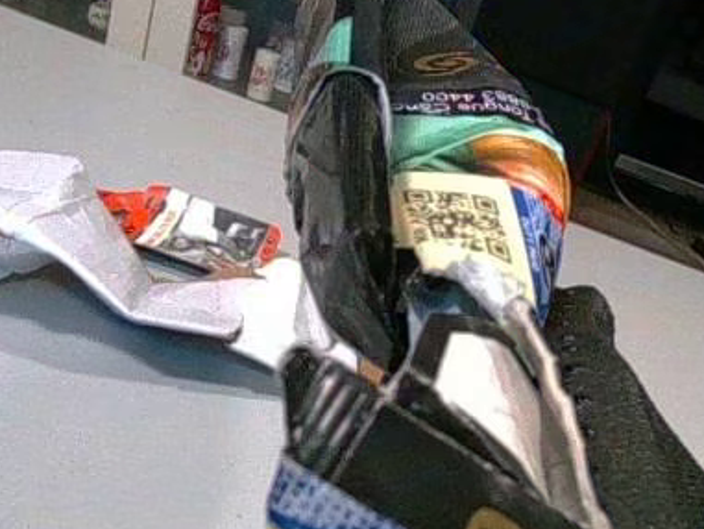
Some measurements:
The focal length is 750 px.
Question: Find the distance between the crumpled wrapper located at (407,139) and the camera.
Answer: 0.09 m

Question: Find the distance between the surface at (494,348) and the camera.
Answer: 0.06 m

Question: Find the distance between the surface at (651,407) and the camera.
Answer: 0.07 m

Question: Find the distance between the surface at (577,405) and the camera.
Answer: 0.07 m

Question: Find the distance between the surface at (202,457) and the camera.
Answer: 0.29 m

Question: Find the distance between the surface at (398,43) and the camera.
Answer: 0.11 m

